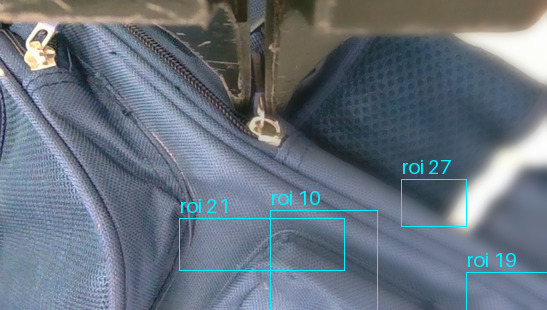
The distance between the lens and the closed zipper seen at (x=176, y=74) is 124 mm.
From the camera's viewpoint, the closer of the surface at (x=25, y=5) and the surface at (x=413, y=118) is the surface at (x=25, y=5).
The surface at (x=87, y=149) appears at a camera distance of 123 mm.
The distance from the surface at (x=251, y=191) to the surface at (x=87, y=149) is 56 mm.
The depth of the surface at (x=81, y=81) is 134 mm.
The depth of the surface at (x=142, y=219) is 128 mm.
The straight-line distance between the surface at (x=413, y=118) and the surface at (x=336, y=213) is 43 mm.
